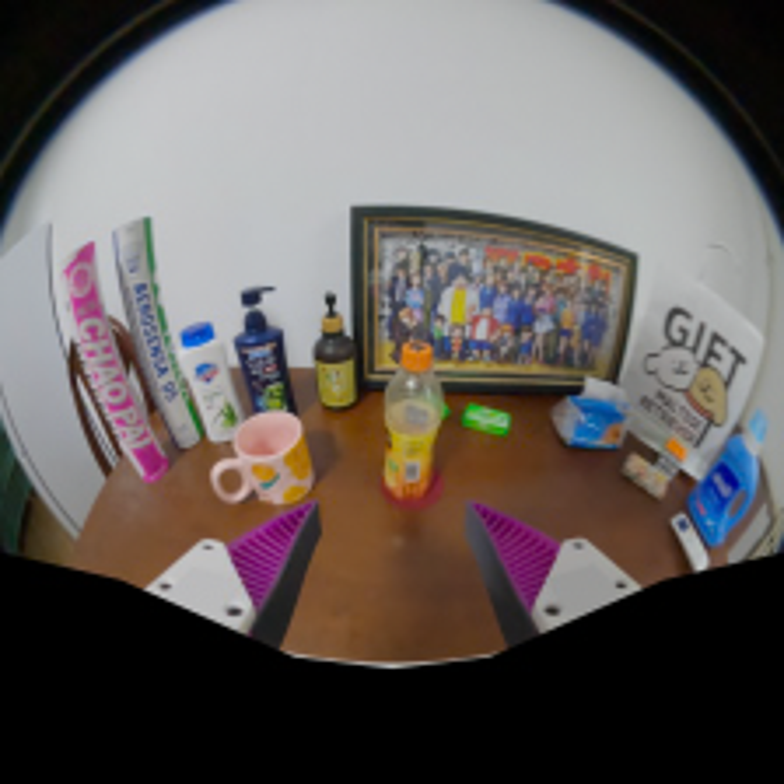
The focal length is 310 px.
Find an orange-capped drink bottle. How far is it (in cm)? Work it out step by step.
Location: (414, 428)
Edge pixels: (386, 420), (439, 420)
Span in the image = 439 - 386 = 53 px
Physical span ≈ 5.6 cm
Depth = focal length · physical span / span in the image = 310 · 5.6 / 53 = 32.8 cm
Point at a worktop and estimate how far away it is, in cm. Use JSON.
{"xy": [386, 561], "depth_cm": 32.1}
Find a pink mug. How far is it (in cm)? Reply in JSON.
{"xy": [264, 460], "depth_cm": 32.9}
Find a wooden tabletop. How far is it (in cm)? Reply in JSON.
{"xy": [351, 579], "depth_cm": 30.0}
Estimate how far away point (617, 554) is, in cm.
28.6
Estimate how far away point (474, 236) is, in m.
0.494
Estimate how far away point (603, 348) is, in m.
0.572
